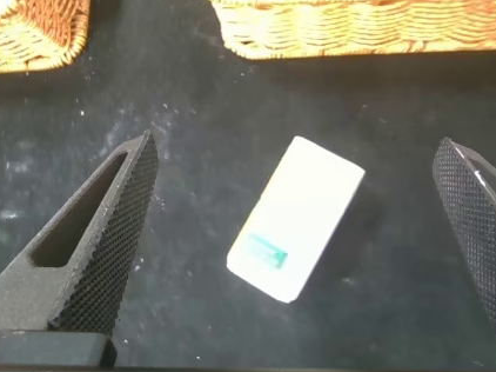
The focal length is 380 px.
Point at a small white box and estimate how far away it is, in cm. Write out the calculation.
Location: (296, 214)
Edge pixels: (256, 286), (331, 153)
Size in the image = √((331 - 256)² + (286 - 153)²) = 153 px
Actual size ≈ 8.0 cm
Distance = focal length · actual size / size in the image = 380 · 8.0 / 153 = 19.9 cm
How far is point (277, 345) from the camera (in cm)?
22.5
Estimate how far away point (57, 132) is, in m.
0.271
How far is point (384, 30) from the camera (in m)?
0.224
